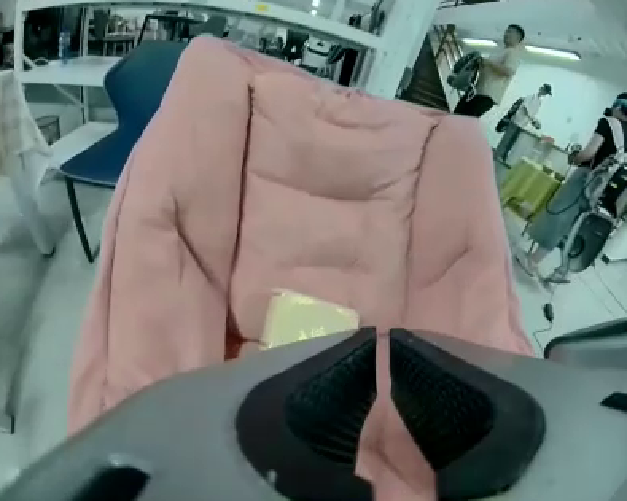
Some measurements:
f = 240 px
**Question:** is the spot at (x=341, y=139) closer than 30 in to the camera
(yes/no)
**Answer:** Yes.

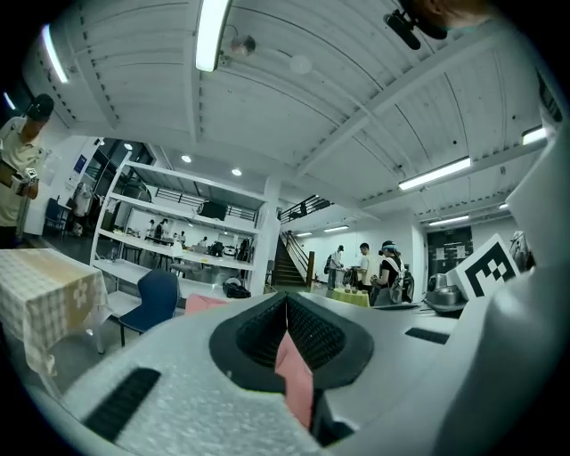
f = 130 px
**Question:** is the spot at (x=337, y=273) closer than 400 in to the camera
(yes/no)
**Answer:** Yes.

